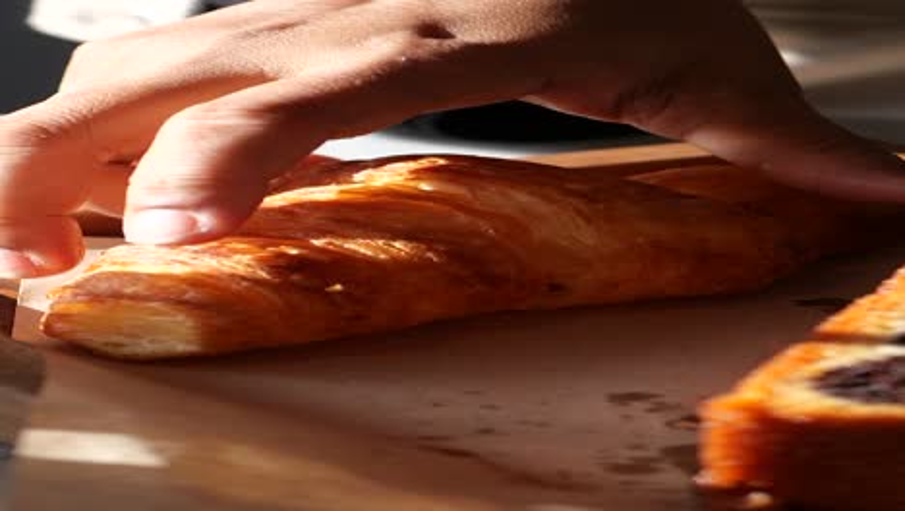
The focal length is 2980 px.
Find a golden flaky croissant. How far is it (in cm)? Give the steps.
Position in the image: (443, 250)
Edges: (55, 297), (861, 210)
Size in pixels = sqrt((861 - 55)**2 + (297 - 210)**2) = 811 px
Actual size ~ 15.0 cm
Depth = focal length * actual size / size in pixels = 2980 * 15.0 / 811 = 55.1 cm
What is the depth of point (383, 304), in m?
0.531
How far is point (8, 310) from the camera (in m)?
0.542
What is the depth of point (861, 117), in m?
0.695
